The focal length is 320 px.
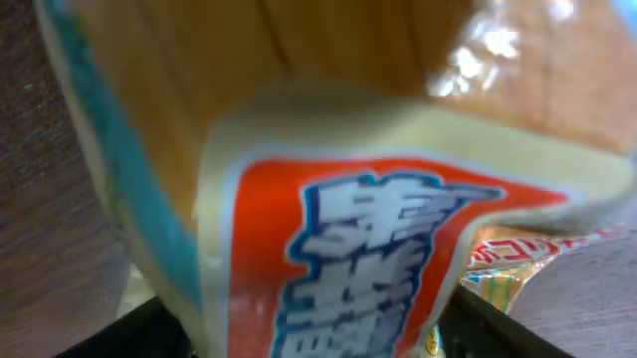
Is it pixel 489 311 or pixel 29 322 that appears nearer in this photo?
pixel 489 311

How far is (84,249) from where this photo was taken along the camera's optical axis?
0.118m

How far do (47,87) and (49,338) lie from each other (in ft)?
0.403

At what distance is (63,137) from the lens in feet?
0.317

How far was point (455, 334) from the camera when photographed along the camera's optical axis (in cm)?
8.2

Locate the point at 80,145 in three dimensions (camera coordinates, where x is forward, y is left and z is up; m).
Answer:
(0.097, 0.071, 0.010)

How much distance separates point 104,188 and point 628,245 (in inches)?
6.19

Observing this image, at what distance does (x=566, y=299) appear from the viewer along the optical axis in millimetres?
101

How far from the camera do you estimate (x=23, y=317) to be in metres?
0.141

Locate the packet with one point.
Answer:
(347,229)

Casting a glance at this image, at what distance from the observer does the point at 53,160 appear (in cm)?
10.1

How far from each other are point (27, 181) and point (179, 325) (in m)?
0.075

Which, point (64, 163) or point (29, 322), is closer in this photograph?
point (64, 163)

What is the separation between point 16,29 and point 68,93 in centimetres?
1.9

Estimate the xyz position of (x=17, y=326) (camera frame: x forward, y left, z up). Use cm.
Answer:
(14.4, 13.4, -6.7)

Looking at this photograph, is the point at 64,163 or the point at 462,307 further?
the point at 64,163

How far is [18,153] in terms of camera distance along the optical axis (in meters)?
0.102

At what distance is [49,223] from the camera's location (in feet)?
0.373
